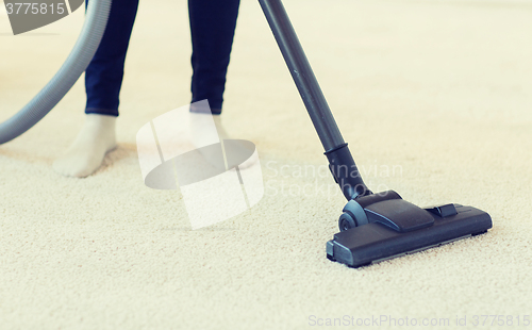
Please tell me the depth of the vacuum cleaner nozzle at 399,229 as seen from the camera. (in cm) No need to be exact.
114 cm.
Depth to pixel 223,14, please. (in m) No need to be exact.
1.53 m.
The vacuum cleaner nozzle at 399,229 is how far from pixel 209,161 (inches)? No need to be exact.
22 in.
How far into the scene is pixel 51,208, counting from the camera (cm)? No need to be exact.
133 cm.
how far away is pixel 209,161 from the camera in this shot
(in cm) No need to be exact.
156 cm.
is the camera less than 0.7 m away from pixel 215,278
No.
